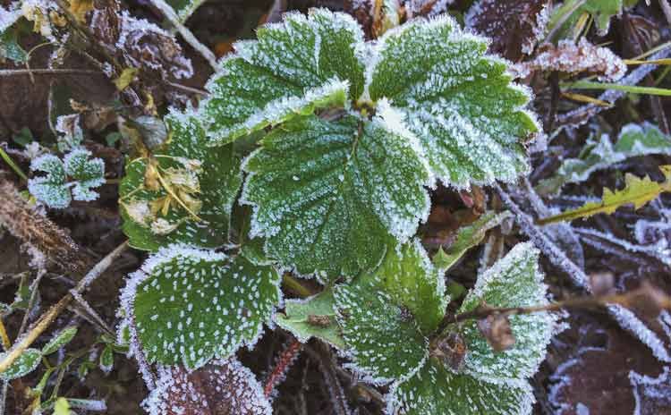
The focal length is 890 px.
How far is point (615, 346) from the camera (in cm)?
33.4
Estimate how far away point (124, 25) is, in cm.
30.6
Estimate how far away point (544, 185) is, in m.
0.335
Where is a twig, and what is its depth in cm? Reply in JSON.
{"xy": [282, 367], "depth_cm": 29.6}
